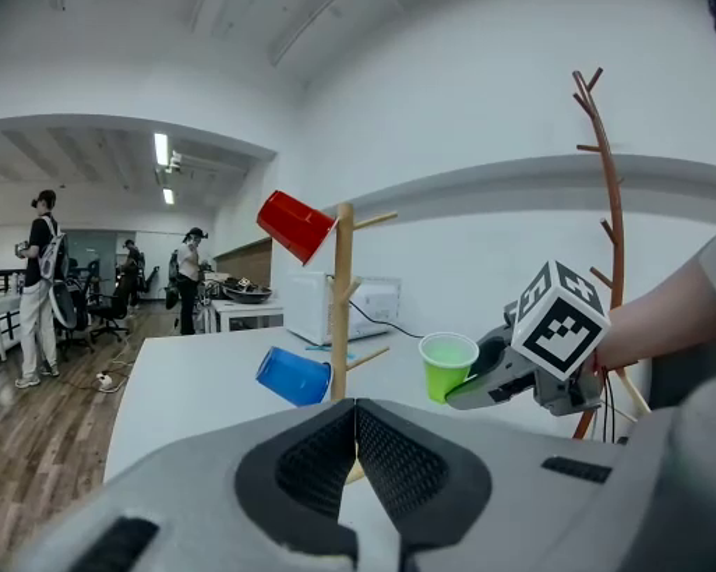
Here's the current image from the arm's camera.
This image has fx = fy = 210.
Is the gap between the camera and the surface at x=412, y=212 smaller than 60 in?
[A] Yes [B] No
A
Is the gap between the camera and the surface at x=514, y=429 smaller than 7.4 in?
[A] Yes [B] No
B
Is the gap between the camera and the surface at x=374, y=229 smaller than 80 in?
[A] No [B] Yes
B
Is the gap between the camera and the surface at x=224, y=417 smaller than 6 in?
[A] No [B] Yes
A
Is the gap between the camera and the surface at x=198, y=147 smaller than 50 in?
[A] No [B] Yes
A
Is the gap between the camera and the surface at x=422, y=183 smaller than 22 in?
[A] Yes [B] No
B
